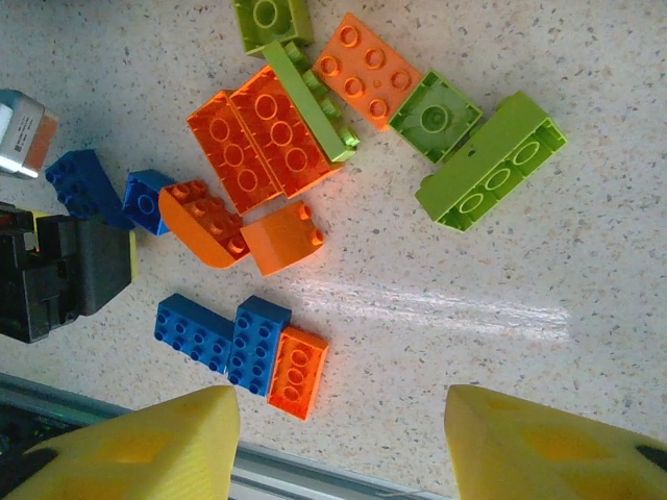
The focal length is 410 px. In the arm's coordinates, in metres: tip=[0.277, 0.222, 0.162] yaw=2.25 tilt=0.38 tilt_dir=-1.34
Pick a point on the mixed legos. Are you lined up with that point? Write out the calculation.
Mixed legos: pixel (281, 136)
Where the gripper would land: (431, 240)
Error right in the image: about -0.080 m
Error up in the image: about 0.057 m
Image right, in the arm's axes = (cos(yaw), sin(yaw)) = (cos(2.25), sin(2.25)) = (-0.628, 0.778)
Image up, in the arm's axes = (-sin(yaw), cos(yaw)) = (-0.778, -0.628)
Move = error right * image right + error up * image up = -0.080 * (-0.628, 0.778) + 0.057 * (-0.778, -0.628) = (0.006, -0.098) m
New position = tip + move = (0.277, 0.222) + (0.006, -0.098) = (0.283, 0.124) m
Length of the move = sqrt(0.006^2 + (-0.098)^2) = 0.098 m
Lined up (within 0.02 m)? 0.098 >= 0.02, so no
